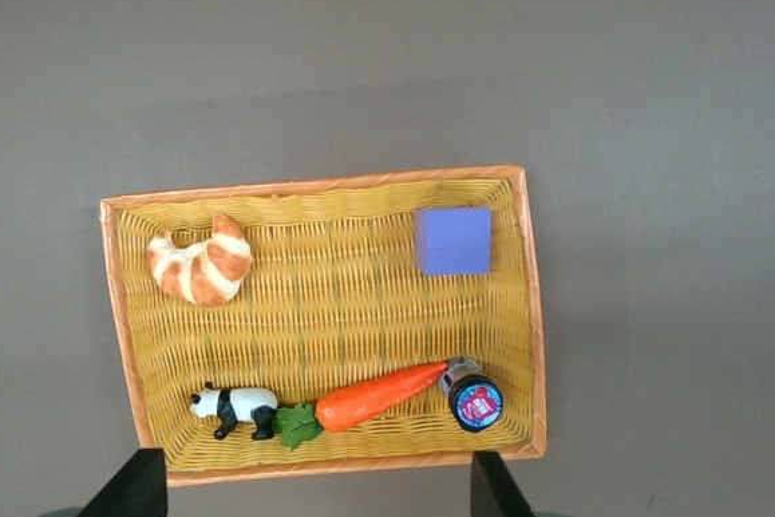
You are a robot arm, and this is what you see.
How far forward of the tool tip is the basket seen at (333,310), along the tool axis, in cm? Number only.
38.4

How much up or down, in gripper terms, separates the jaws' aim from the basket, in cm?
up by 0.3

